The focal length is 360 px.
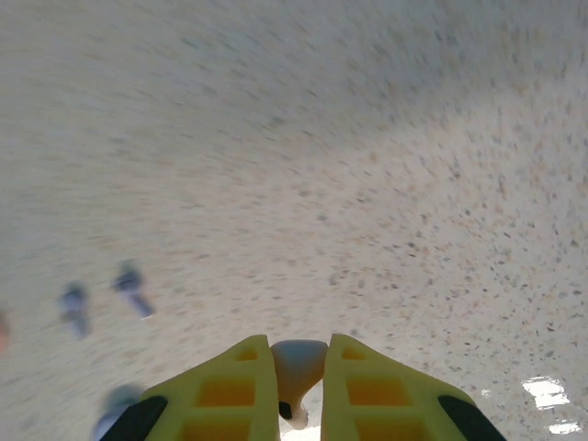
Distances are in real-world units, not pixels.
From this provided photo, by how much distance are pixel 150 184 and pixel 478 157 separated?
193mm

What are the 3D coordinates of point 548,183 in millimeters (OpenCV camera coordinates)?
(127, -21, 178)

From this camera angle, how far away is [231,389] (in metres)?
0.071

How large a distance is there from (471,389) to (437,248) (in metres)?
0.078

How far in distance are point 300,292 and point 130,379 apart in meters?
0.135

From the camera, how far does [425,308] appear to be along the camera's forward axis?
7.68 inches

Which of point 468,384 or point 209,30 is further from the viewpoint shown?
point 209,30

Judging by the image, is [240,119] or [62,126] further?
[62,126]

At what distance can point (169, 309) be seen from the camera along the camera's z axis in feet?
0.759

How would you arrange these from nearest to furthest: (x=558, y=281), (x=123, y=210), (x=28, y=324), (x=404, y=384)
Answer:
1. (x=404, y=384)
2. (x=558, y=281)
3. (x=123, y=210)
4. (x=28, y=324)

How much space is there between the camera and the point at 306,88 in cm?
20.4

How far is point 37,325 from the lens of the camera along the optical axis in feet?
0.844

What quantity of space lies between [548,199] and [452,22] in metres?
0.103

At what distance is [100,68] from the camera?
0.769 ft

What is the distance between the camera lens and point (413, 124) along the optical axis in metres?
0.192

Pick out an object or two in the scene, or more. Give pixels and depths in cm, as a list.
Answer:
- loose purple earbuds (130,287): 23.7 cm
- pale beige earbud (296,359): 8.6 cm

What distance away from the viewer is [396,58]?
192 mm

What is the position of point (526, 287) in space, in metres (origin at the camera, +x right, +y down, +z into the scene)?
(0.119, 0.032, 0.183)
